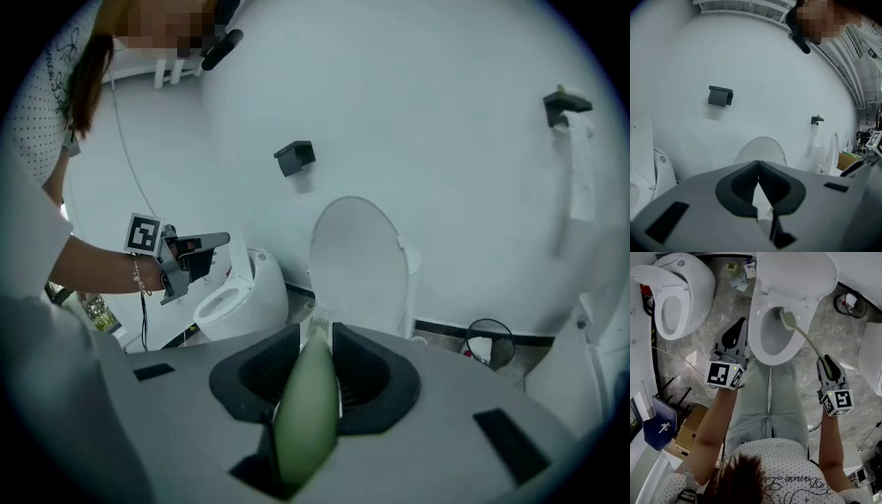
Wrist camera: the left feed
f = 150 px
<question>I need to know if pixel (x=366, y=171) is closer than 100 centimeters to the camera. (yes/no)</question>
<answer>yes</answer>
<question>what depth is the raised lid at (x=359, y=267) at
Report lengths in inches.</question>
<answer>roughly 17.3 inches</answer>
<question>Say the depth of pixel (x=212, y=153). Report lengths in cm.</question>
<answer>roughly 114.3 centimeters</answer>
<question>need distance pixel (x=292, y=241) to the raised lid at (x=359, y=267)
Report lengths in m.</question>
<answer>roughly 0.680 meters</answer>
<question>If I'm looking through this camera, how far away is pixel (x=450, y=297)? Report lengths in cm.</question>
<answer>roughly 54.8 centimeters</answer>
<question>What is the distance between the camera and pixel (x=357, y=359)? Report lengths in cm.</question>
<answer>roughly 7.2 centimeters</answer>
